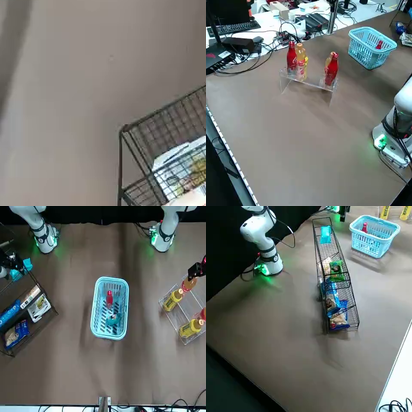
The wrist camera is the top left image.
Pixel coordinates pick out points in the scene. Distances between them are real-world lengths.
* **Euclidean the spot at (11, 89)–the spot at (156, 68):** 0.234 m
* **the spot at (178, 163) observed depth:** 0.524 m
* **the spot at (156, 68) observed depth:** 0.577 m
* **depth of the spot at (163, 125):** 0.578 m
* **the spot at (11, 89) range from camera:** 0.626 m
